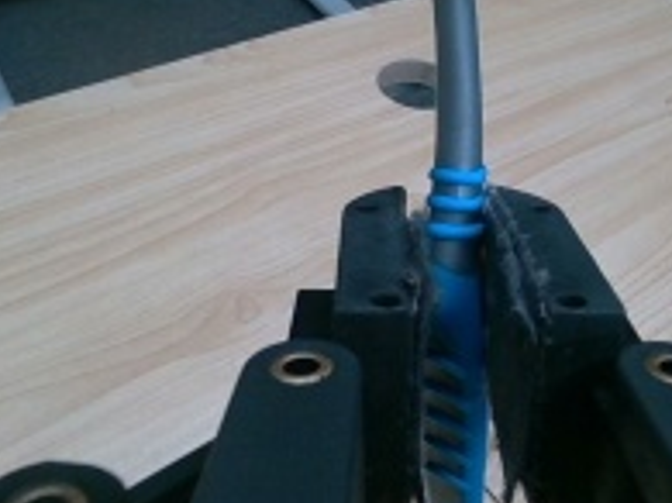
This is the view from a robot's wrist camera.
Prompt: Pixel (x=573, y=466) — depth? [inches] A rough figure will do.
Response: Maybe 3 inches.

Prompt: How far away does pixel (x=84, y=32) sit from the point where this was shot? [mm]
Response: Depth: 1591 millimetres.

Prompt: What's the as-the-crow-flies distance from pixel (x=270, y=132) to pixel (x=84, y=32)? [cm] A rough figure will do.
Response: 135 centimetres or so.

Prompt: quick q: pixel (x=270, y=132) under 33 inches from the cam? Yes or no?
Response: Yes

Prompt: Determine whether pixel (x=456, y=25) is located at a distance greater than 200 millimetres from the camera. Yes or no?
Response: No

